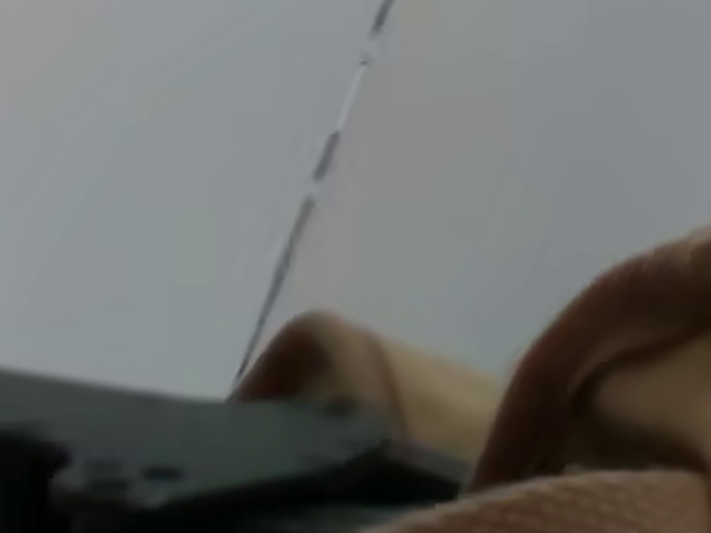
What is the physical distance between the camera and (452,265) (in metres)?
0.826

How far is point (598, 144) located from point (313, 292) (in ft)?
0.738

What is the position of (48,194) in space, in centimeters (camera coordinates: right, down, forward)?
(-17.4, -4.1, 80.1)

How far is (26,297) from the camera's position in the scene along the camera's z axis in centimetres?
80.4

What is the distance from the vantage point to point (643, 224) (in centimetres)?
73.9

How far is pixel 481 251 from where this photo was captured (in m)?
0.813

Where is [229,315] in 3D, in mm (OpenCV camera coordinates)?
(-81, 32, 900)

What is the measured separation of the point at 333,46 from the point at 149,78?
14.1 centimetres

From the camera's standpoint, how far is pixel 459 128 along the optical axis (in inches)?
33.69

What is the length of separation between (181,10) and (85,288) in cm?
17.5

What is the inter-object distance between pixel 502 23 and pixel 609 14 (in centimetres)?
8.3

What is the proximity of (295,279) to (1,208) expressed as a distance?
205 mm

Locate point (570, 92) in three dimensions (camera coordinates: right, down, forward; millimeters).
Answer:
(126, -102, 801)

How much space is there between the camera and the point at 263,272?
0.908 m

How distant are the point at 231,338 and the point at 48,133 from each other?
18.8 cm

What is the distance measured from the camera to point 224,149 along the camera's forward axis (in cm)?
87.4

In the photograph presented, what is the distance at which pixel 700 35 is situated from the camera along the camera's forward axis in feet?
2.463

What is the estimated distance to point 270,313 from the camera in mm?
910
